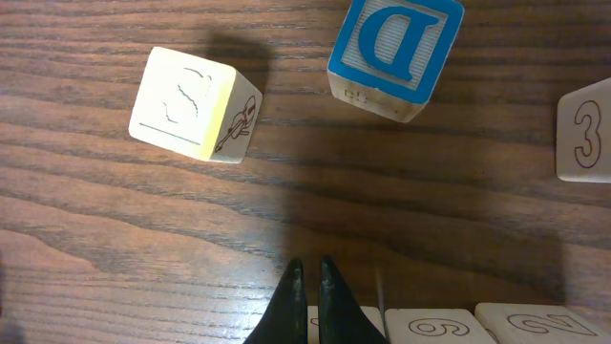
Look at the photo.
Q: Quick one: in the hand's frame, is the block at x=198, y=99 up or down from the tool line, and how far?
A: 51 millimetres up
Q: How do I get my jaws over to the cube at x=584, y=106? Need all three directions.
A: 86 millimetres to the right, 50 millimetres up, 22 millimetres forward
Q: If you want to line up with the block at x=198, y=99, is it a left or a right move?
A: left
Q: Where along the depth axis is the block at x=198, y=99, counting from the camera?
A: ~95 millimetres
